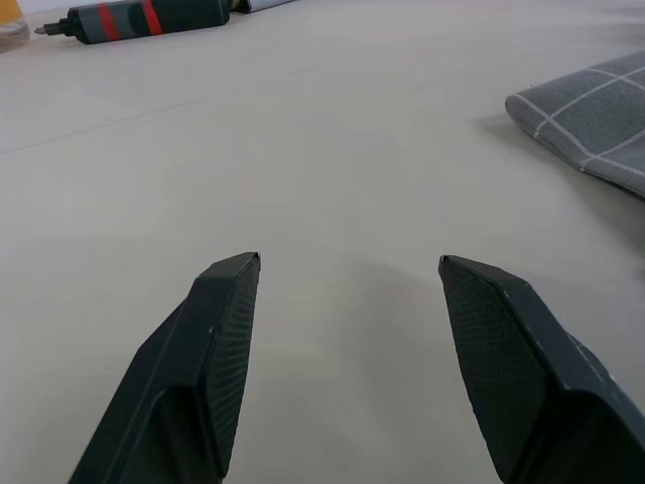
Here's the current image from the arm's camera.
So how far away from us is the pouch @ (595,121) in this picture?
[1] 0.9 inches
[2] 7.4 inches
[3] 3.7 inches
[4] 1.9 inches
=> [2]
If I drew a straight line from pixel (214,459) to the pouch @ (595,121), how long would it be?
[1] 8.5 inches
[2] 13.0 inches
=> [1]
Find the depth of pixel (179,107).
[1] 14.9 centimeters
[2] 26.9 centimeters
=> [2]
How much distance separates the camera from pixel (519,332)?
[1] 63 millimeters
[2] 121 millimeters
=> [1]
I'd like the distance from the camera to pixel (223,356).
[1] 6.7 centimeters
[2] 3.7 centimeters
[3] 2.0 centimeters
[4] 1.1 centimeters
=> [1]
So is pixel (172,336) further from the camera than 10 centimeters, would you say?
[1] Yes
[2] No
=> [2]
